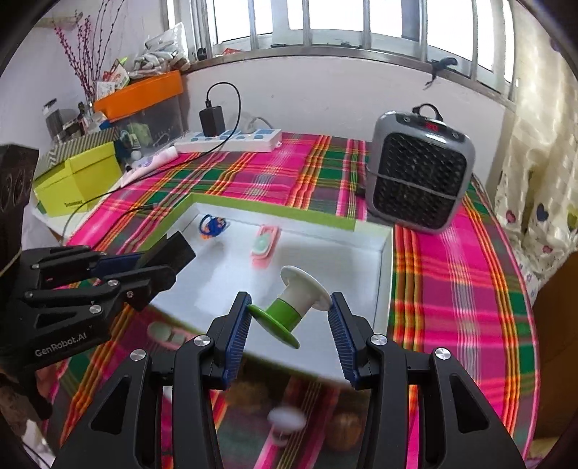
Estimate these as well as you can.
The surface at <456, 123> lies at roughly 36.6 centimeters from the camera.
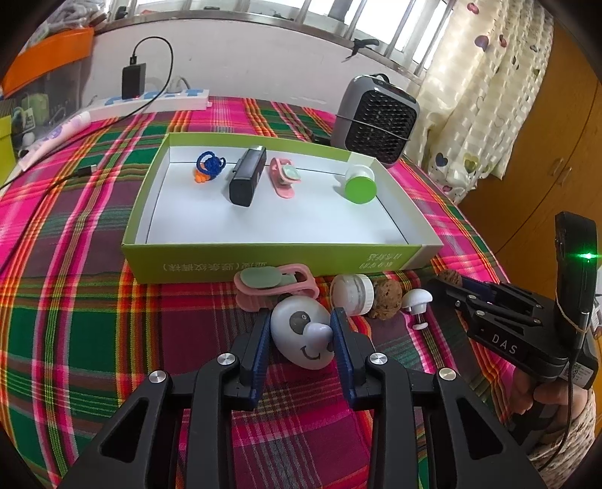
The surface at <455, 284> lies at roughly 16.4 centimeters from the camera.
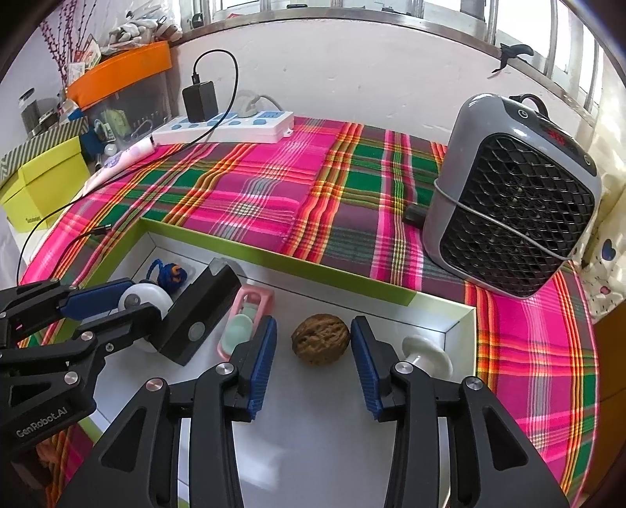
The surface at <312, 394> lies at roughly 11.5 centimeters from the camera.
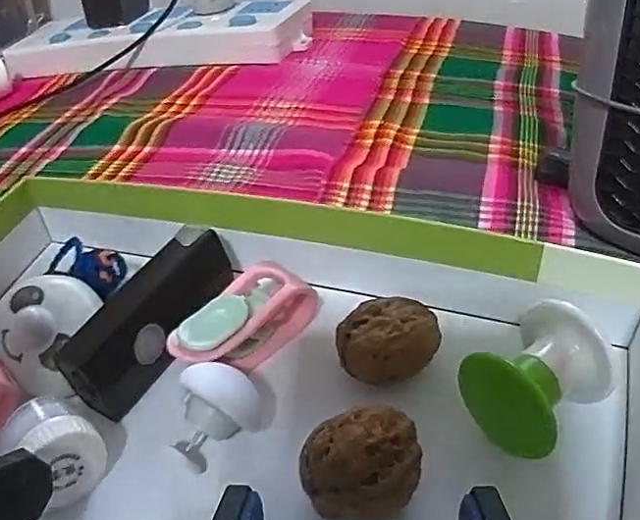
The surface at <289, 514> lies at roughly 14.6 centimeters from the camera.
